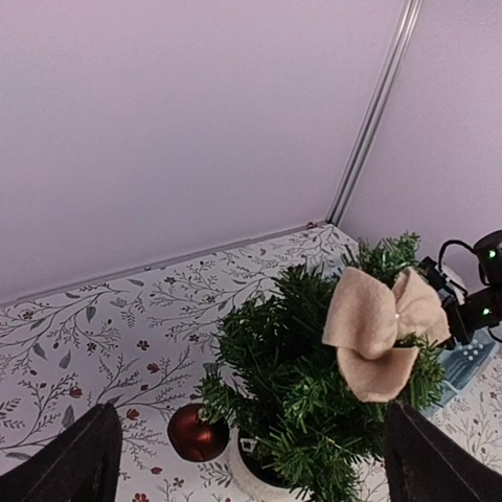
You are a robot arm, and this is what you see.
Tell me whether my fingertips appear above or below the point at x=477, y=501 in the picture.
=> above
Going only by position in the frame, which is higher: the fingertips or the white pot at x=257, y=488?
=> the fingertips
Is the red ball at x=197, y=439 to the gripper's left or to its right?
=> left
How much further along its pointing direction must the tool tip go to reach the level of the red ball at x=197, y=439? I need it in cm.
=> 8.8 cm
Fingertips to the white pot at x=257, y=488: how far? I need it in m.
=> 0.269 m
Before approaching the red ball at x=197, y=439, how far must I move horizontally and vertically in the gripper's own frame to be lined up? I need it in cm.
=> 4.0 cm left / 14.2 cm down
